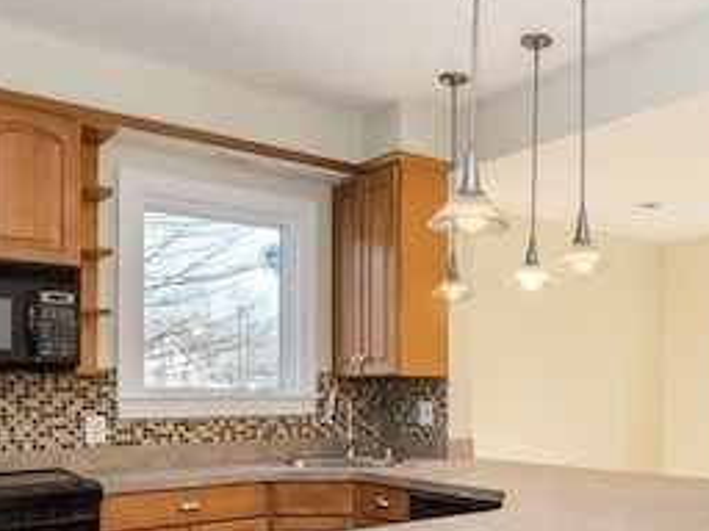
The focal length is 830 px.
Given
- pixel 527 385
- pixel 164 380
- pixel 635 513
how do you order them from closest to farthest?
pixel 635 513, pixel 164 380, pixel 527 385

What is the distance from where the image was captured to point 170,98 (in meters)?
3.99

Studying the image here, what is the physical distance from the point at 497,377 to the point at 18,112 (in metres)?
2.66

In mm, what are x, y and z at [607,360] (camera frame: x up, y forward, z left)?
(-627, 5353, -1692)

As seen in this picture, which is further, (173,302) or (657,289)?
(657,289)

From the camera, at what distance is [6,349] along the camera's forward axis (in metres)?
3.43

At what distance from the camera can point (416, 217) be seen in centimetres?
406

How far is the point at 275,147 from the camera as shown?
4148 mm

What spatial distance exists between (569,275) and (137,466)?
9.12 feet

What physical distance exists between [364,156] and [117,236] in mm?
1198

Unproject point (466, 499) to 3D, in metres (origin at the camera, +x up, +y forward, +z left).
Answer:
(-0.85, 2.93, -0.40)

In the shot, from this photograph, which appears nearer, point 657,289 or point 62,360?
point 62,360

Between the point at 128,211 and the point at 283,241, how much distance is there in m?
0.74

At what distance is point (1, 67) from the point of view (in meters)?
3.68

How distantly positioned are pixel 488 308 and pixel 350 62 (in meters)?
1.74

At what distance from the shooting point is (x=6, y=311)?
3.45 metres

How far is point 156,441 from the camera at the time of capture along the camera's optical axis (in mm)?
3975

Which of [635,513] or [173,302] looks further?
[173,302]

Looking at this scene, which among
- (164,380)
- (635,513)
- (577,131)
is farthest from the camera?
(164,380)

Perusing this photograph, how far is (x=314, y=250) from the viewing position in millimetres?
4477

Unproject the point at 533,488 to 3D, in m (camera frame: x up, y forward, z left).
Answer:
(-0.76, 2.72, -0.60)

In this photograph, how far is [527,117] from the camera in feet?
12.2

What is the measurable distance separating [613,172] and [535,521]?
235cm
